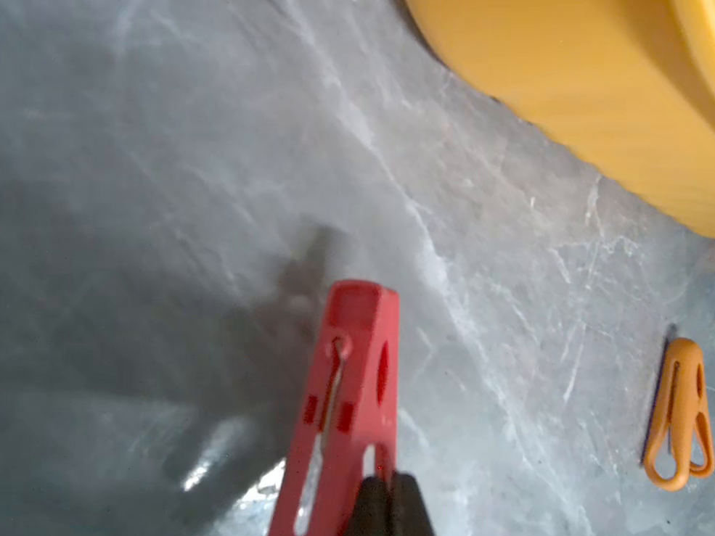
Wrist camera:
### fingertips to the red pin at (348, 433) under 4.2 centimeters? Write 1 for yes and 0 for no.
1

